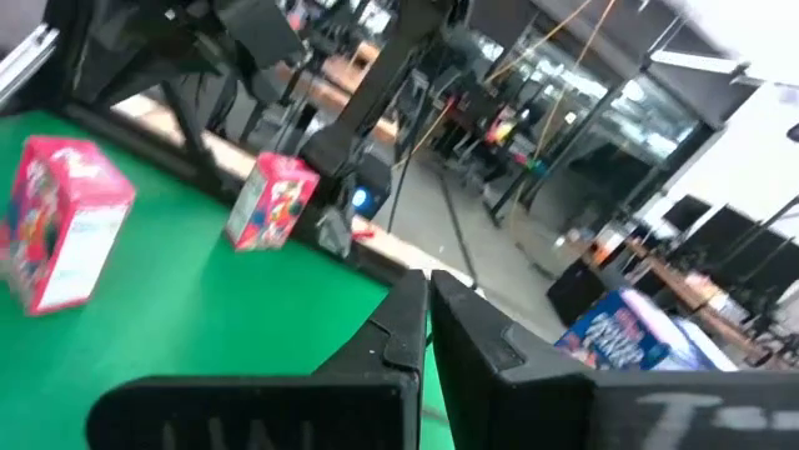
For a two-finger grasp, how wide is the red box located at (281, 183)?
approx. 7.9 cm
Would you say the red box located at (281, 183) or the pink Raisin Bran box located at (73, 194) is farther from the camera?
the red box
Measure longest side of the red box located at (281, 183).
approx. 13.2 cm
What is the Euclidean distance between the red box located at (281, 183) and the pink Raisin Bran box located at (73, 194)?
approx. 23.0 cm
